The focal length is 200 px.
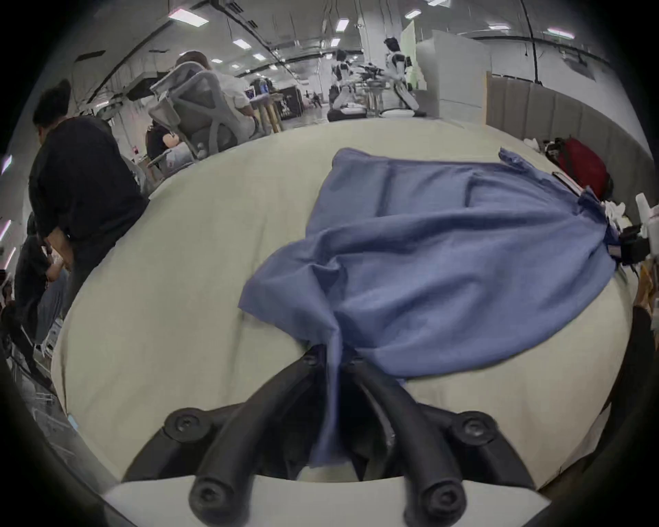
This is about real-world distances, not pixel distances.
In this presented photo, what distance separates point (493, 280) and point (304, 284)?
14.5cm

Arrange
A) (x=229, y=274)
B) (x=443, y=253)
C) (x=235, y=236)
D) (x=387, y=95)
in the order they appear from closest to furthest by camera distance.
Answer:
(x=443, y=253) < (x=229, y=274) < (x=235, y=236) < (x=387, y=95)

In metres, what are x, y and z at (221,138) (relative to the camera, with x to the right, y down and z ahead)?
(-0.625, -0.721, 0.859)

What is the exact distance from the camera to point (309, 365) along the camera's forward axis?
0.278 feet

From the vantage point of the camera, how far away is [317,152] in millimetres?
409

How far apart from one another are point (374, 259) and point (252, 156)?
58.0 cm

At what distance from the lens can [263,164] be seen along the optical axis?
41.9cm

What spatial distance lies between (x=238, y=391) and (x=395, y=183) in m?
0.250

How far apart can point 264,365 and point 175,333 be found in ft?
0.341

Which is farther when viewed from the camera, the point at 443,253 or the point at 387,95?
the point at 387,95

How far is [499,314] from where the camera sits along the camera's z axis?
0.107 meters

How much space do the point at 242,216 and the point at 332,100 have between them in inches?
158.63

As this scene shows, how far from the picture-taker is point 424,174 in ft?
0.700

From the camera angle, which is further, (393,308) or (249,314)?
(249,314)

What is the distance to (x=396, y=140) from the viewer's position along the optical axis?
418 millimetres

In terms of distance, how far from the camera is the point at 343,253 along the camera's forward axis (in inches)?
6.09

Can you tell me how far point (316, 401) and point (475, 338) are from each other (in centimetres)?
10.9

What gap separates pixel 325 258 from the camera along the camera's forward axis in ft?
0.496

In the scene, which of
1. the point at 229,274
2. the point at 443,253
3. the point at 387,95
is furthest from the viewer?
the point at 387,95

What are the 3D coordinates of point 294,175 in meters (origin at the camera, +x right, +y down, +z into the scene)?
(-0.064, -0.160, 0.324)

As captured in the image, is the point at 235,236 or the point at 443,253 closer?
the point at 443,253

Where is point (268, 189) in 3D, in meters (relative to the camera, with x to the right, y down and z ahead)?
(-0.102, -0.123, 0.299)

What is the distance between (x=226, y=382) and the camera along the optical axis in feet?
0.354
